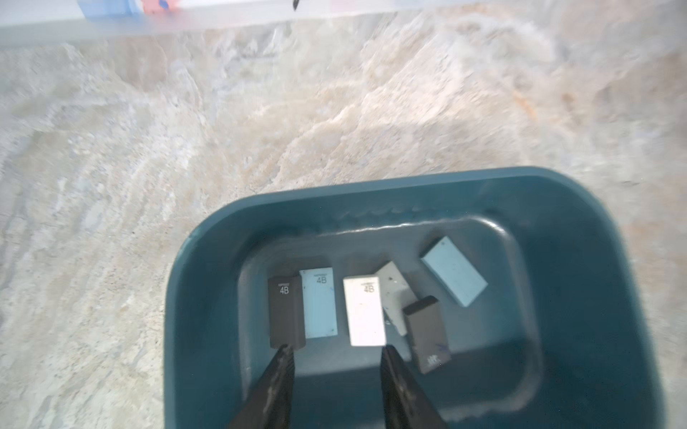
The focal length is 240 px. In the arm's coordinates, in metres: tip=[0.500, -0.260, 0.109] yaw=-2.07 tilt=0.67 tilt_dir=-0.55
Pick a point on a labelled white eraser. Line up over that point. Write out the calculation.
Labelled white eraser: at (361, 286)
Spot straight below the gripper: (334, 316)
Gap right in the picture ≈ 0.018 m
Gap up in the picture ≈ 0.020 m
Picture right, in the arm's axes = (cos(yaw), sin(yaw)) = (cos(-2.07), sin(-2.07)) = (-0.479, -0.878)
Picture up, in the arm's axes = (-sin(yaw), cos(yaw)) = (0.878, -0.479)
Move = gap right × picture right + gap up × picture up = 0.018 × (-0.479, -0.878) + 0.020 × (0.878, -0.479) = (0.009, -0.025) m
Goal = tip + move = (0.500, -0.260) + (0.009, -0.025) = (0.509, -0.285) m
Length of the move = √(0.009² + (-0.025)²) = 0.027 m
Lined up to begin with (within 0.02 m)? 0.027 ≥ 0.02, so no
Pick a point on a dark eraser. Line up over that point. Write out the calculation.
Dark eraser: at (284, 288)
Spot straight below the gripper: (334, 316)
Gap right in the picture ≈ -0.035 m
Gap up in the picture ≈ 0.018 m
Picture right, in the arm's axes = (cos(yaw), sin(yaw)) = (cos(-2.07), sin(-2.07)) = (-0.479, -0.878)
Picture up, in the arm's axes = (-sin(yaw), cos(yaw)) = (0.878, -0.479)
Move = gap right × picture right + gap up × picture up = -0.035 × (-0.479, -0.878) + 0.018 × (0.878, -0.479) = (0.033, 0.022) m
Goal = tip + move = (0.500, -0.260) + (0.033, 0.022) = (0.533, -0.238) m
Length of the move = √(0.033² + 0.022²) = 0.040 m
Lined up to begin with (within 0.02 m)? 0.040 ≥ 0.02, so no
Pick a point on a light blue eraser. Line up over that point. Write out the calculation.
Light blue eraser: at (447, 262)
Spot straight below the gripper: (334, 316)
Gap right in the picture ≈ 0.082 m
Gap up in the picture ≈ 0.035 m
Picture right, in the arm's axes = (cos(yaw), sin(yaw)) = (cos(-2.07), sin(-2.07)) = (-0.479, -0.878)
Picture up, in the arm's axes = (-sin(yaw), cos(yaw)) = (0.878, -0.479)
Move = gap right × picture right + gap up × picture up = 0.082 × (-0.479, -0.878) + 0.035 × (0.878, -0.479) = (-0.009, -0.089) m
Goal = tip + move = (0.500, -0.260) + (-0.009, -0.089) = (0.491, -0.349) m
Length of the move = √((-0.009)² + (-0.089)²) = 0.089 m
Lined up to begin with (within 0.02 m)? 0.089 ≥ 0.02, so no
